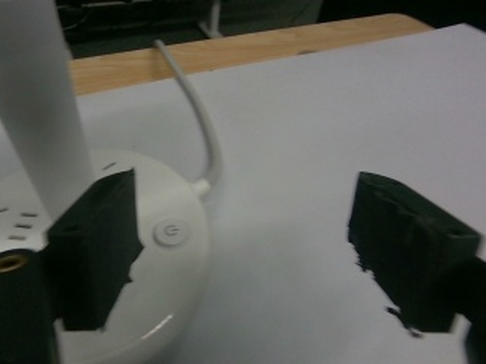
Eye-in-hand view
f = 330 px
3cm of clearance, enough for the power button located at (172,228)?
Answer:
yep
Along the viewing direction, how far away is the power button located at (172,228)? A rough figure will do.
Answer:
approximately 6in
